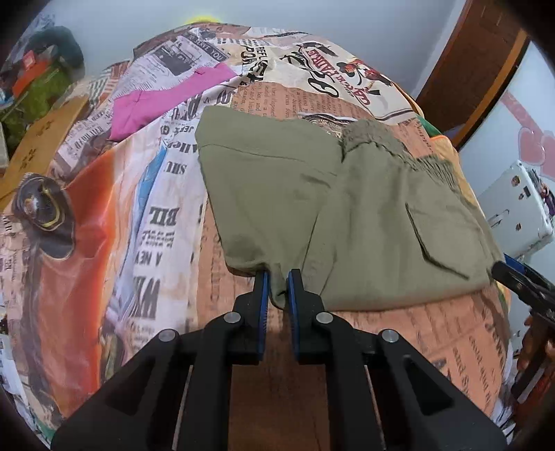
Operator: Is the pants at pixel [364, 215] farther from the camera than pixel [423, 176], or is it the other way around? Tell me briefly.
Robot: Pixel [423, 176] is deeper.
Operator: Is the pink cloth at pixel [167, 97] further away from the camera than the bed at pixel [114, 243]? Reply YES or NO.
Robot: YES
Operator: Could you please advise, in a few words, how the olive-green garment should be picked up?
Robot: Pinch a raised fabric fold gently.
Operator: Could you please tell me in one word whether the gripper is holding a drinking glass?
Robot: No
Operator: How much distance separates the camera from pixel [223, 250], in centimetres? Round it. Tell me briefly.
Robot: Close to 13 centimeters.
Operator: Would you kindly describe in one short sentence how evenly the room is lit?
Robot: The room is brighter toward the back, while the area near the gripper is darker.
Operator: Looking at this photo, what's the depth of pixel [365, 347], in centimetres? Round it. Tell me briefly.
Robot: 6 centimeters or so.
